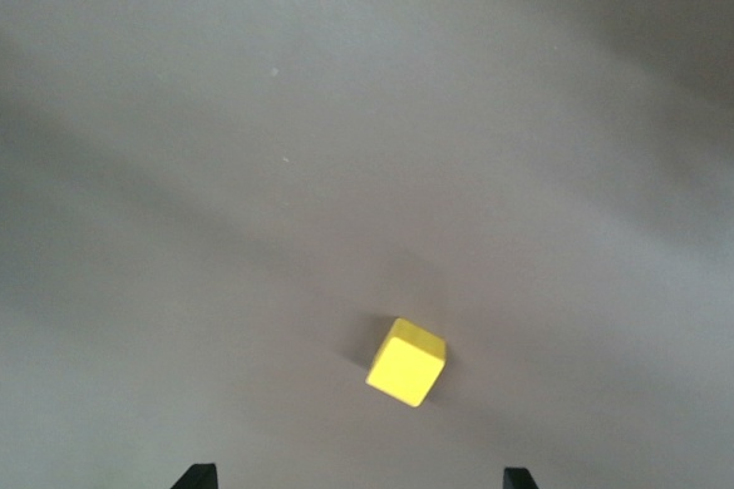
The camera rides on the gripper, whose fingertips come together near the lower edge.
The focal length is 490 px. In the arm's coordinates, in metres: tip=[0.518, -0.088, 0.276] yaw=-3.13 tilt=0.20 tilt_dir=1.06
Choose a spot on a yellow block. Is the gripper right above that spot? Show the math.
Yellow block: pixel (407, 361)
Going straight down, the gripper lands at: (413, 278)
Offset right in the picture ≈ -0.003 m
Offset up in the picture ≈ -0.059 m
Picture right, in the arm's axes = (cos(yaw), sin(yaw)) = (cos(-3.13), sin(-3.13)) = (-1.000, -0.012)
Picture up, in the arm's axes = (-sin(yaw), cos(yaw)) = (0.012, -1.000)
Move = offset right * picture right + offset up * picture up = -0.003 * (-1.000, -0.012) + (-0.059) * (0.012, -1.000) = (0.002, 0.059) m
Goal = tip + move = (0.518, -0.088) + (0.002, 0.059) = (0.520, -0.029) m
Distance to move = sqrt(0.002^2 + 0.059^2) = 0.059 m
Lined up (within 0.02 m)? 0.059 >= 0.02, so no
